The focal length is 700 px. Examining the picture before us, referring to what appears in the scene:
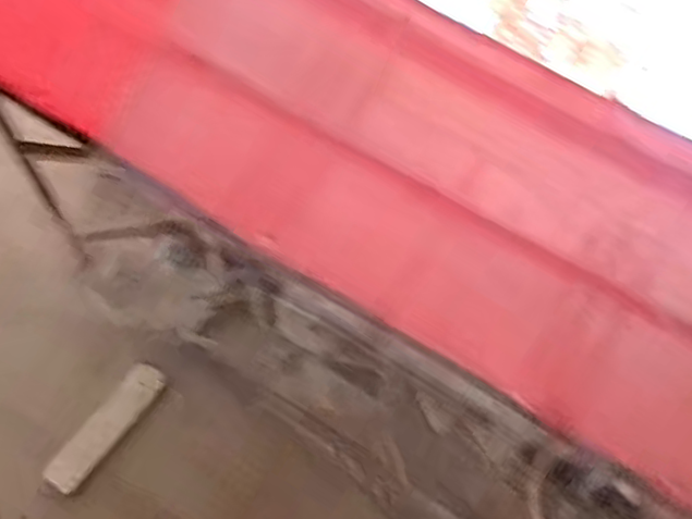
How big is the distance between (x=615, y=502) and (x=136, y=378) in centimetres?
104.2

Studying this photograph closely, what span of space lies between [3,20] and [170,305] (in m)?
0.71

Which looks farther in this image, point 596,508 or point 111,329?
point 111,329

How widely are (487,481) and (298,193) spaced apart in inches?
56.38

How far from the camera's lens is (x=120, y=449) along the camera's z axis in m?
1.56

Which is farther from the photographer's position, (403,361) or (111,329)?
(111,329)

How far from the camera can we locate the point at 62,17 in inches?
55.03

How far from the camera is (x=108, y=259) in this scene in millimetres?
1724

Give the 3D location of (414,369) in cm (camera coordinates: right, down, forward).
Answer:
(13.5, 22.5, 142.6)

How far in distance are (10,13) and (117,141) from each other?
361mm

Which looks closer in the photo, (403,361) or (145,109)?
(403,361)

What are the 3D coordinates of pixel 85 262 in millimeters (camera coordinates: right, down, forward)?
(-668, 9, 1746)

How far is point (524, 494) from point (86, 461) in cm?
95.6

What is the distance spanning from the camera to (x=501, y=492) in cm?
147.9

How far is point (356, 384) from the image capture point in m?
1.49

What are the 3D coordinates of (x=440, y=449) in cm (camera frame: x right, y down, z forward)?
(19.8, 40.8, 149.8)

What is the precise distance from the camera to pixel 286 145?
8.419ft

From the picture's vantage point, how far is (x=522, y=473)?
4.710ft

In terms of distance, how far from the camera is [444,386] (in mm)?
1425

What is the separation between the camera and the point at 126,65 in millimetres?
1555

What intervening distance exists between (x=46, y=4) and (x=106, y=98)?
255mm
